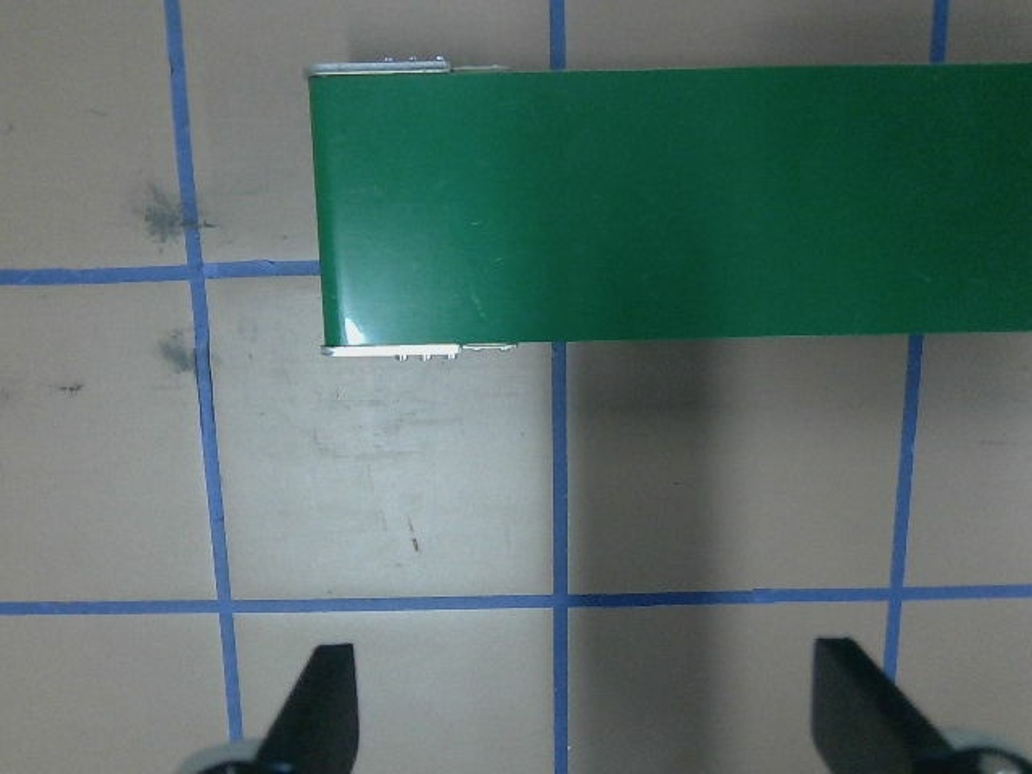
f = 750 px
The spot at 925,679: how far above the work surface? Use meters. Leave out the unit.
0.000

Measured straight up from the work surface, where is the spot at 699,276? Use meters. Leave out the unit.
0.071

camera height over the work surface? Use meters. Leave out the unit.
0.502

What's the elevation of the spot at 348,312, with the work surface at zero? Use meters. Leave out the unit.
0.070

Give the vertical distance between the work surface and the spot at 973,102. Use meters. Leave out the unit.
0.068

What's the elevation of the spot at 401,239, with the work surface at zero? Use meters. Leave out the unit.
0.068

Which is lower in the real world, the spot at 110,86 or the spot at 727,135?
spot at 110,86

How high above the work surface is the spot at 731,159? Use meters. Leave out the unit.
0.068

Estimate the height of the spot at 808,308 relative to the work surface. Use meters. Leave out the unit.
0.072

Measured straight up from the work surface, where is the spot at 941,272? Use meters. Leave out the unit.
0.070

